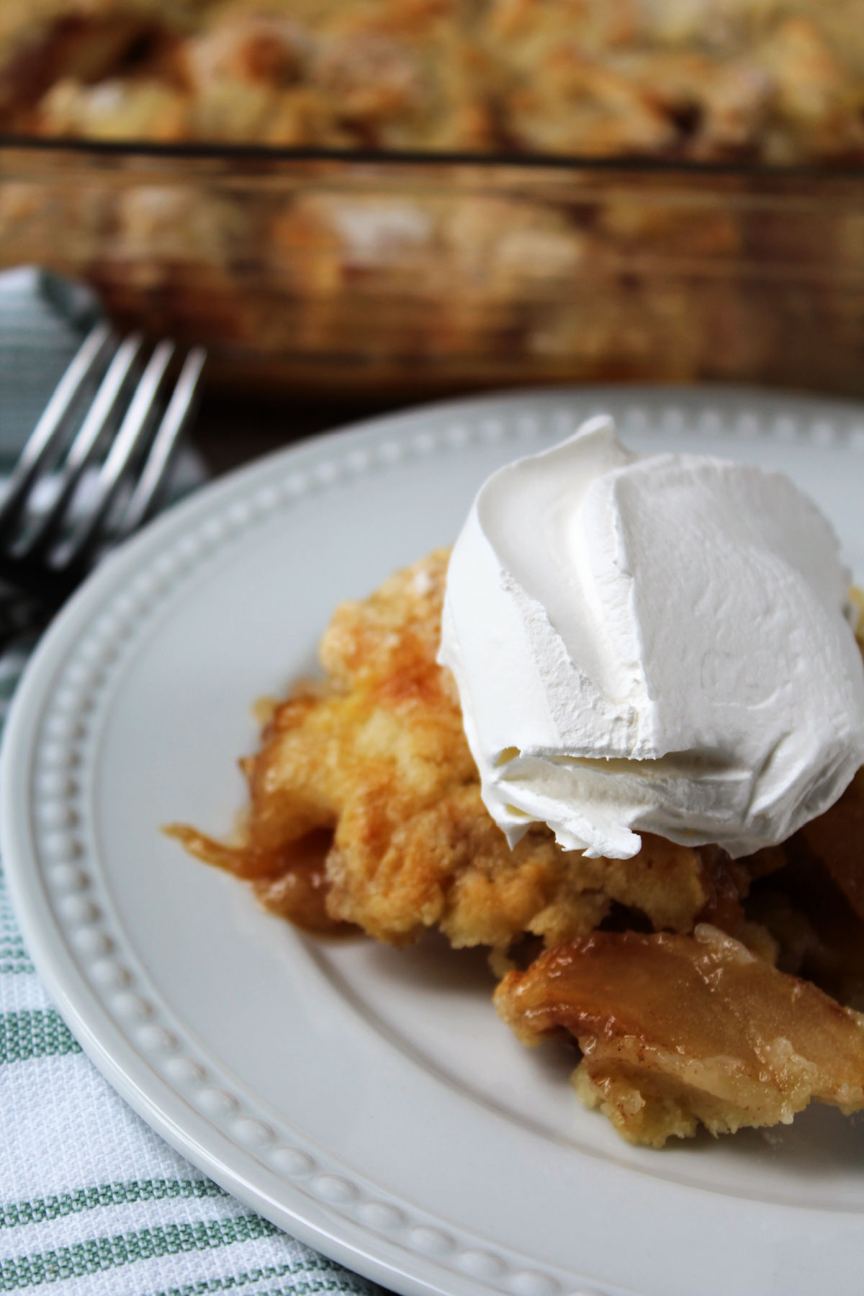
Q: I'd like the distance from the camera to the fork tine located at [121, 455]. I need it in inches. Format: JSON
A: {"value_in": 14.3}
